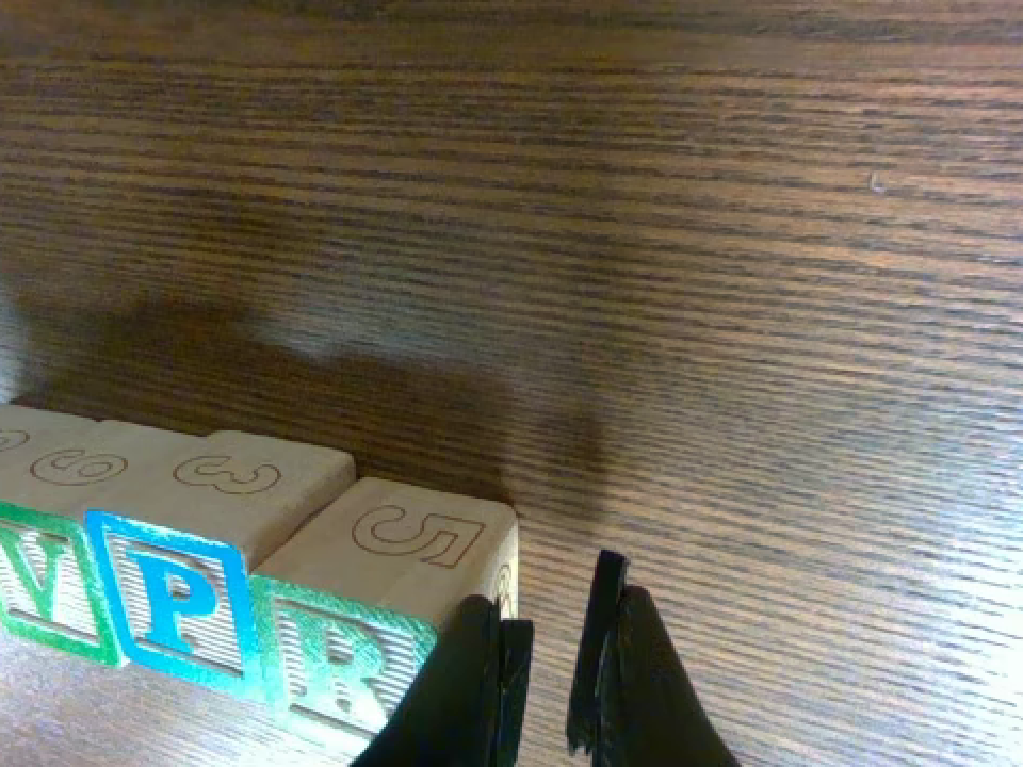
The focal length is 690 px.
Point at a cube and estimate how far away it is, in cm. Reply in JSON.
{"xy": [408, 546], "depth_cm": 10.3}
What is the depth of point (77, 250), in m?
0.128
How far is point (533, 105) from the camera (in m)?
0.092
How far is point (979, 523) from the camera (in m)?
0.091
